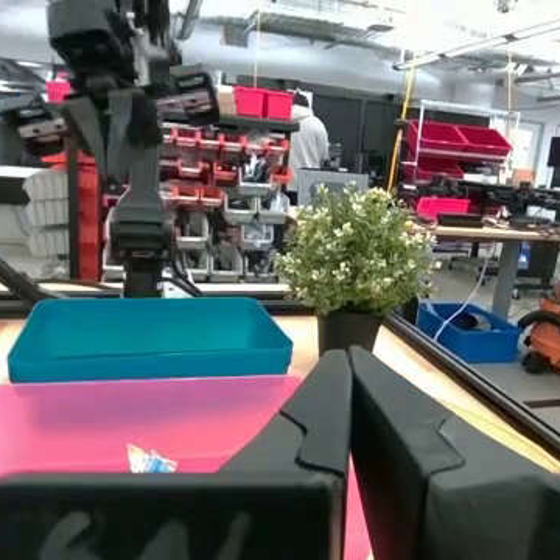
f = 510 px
depth of the pink tray at (53, 427) ... 382 mm.
required lateral move for the pink tray at (53, 427) ... Left.
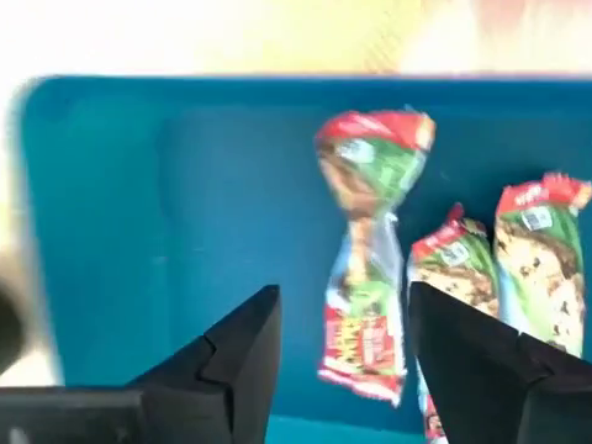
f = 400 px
depth of the blue tray at (188, 215) ... 186 mm.
required lateral move for the blue tray at (188, 215) ... Left.
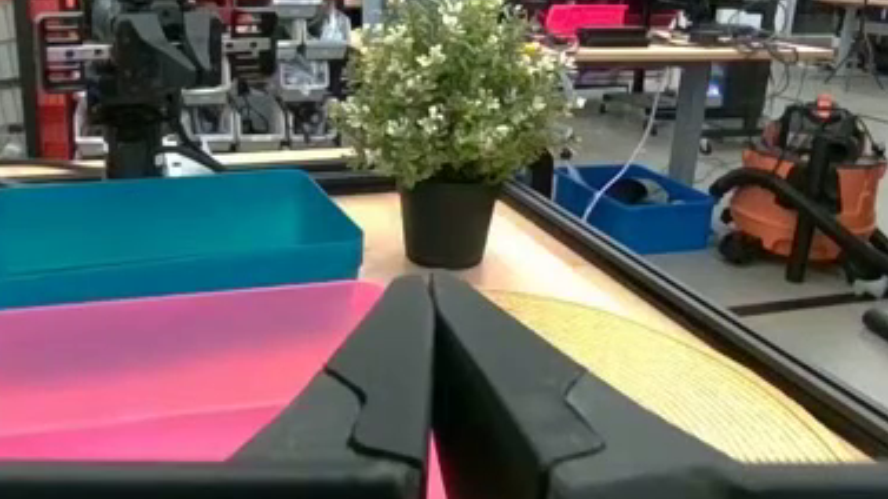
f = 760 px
depth of the pink tray at (144, 380) ... 404 mm.
required lateral move for the pink tray at (144, 380) ... Left.
